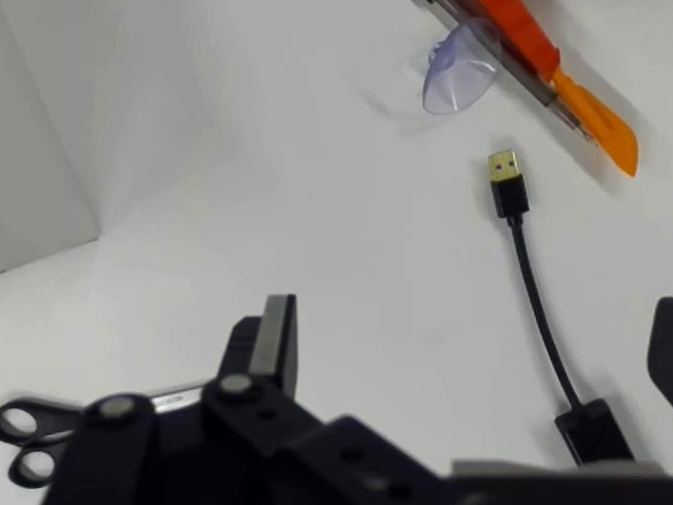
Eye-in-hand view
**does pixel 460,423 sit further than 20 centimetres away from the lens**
yes

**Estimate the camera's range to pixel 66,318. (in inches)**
14.0 inches

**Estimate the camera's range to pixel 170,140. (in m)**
0.331 metres

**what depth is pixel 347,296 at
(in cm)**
33.7 centimetres

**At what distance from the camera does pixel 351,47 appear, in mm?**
313 millimetres

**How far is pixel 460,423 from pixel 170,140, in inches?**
8.3 inches

